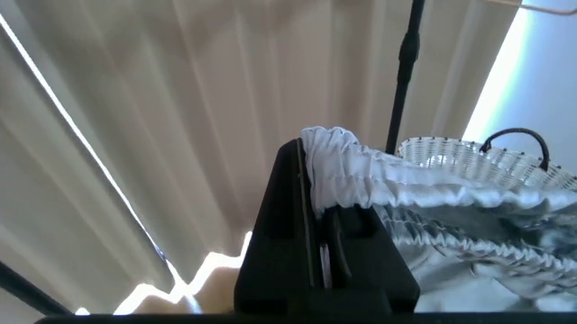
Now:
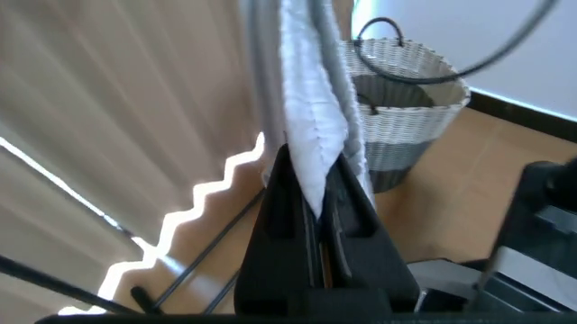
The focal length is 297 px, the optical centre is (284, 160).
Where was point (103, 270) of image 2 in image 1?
[131, 285]
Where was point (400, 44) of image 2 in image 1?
[543, 167]
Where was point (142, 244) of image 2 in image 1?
[176, 276]
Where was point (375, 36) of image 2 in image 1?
[510, 147]
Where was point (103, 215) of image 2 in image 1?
[150, 238]
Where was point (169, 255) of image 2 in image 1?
[196, 296]
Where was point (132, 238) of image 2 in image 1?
[168, 267]
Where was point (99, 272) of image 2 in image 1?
[127, 285]
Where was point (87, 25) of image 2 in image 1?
[207, 60]
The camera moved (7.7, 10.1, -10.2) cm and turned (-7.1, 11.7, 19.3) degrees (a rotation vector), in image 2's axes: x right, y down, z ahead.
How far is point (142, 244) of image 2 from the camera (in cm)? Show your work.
Match in image 1: (176, 276)
Lens distortion: small
Corrected for the turn = (176, 276) rotated by (7.1, -11.7, -19.3) degrees = (151, 284)
Shift in y = 284 - 244 = 40 px
Pixels from centre = 284 - 160 = 124 px
Depth = (focal length × move down - pixels from centre × move ahead) / shift = (297 × 10.1 - 124 × (-10.2)) / 40 = (2999.7 - (-1264.8)) / 40 = 4264.5 / 40 = 106.6 cm
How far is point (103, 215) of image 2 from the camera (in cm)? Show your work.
Match in image 1: (150, 238)
Lens distortion: small
Corrected for the turn = (150, 238) rotated by (7.1, -11.7, -19.3) degrees = (108, 260)
Shift in y = 260 - 215 = 45 px
Pixels from centre = 260 - 160 = 100 px
Depth = (focal length × move down - pixels from centre × move ahead) / shift = (297 × 10.1 - 100 × (-10.2)) / 45 = (2999.7 - (-1020)) / 45 = 4019.7 / 45 = 89.3 cm
